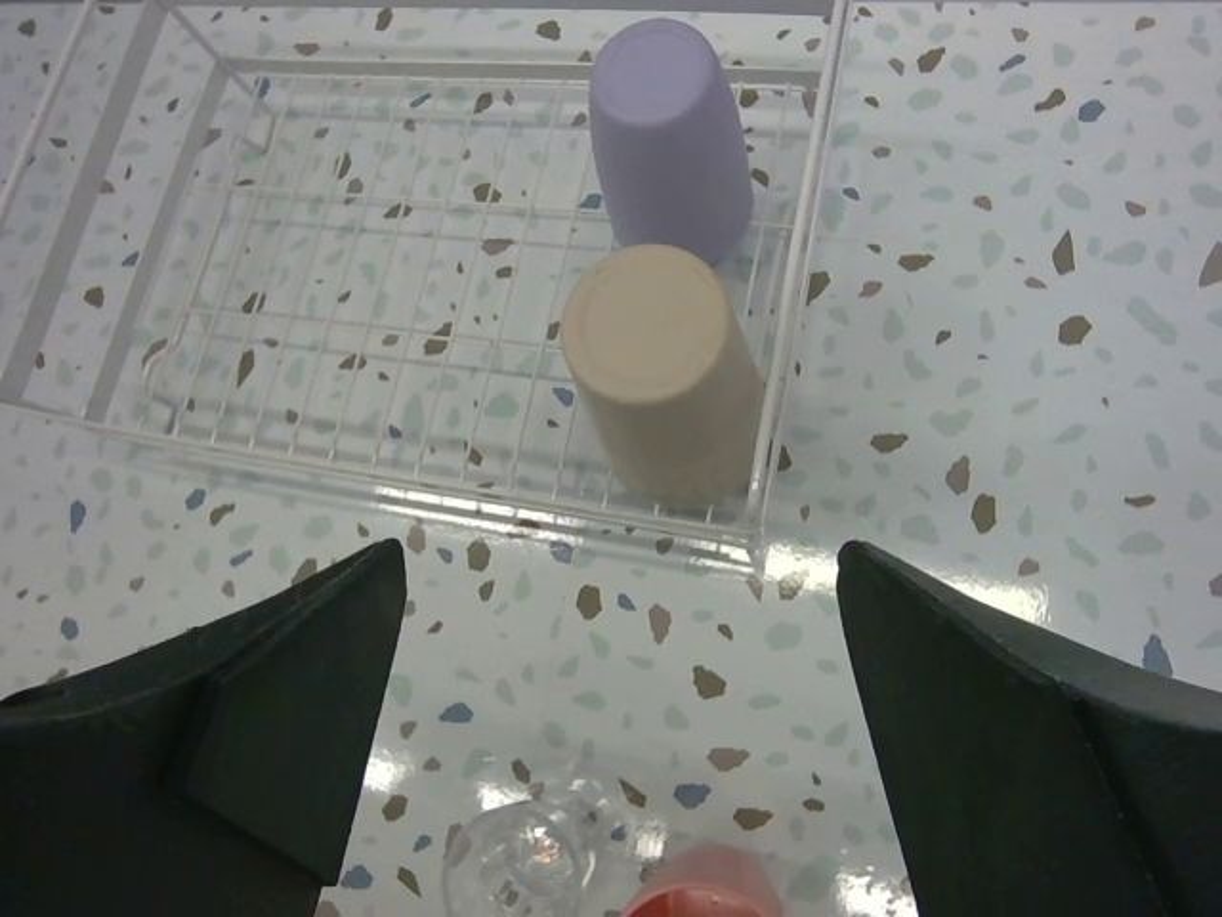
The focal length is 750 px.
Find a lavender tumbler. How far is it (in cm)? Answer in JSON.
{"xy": [673, 167], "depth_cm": 32.9}
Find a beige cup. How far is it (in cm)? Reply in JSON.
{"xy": [663, 371], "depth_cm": 25.3}
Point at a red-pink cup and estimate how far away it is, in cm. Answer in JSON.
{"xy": [715, 879], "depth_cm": 28.9}
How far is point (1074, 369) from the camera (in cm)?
39.8
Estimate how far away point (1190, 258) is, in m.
0.399
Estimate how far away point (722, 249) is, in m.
0.401
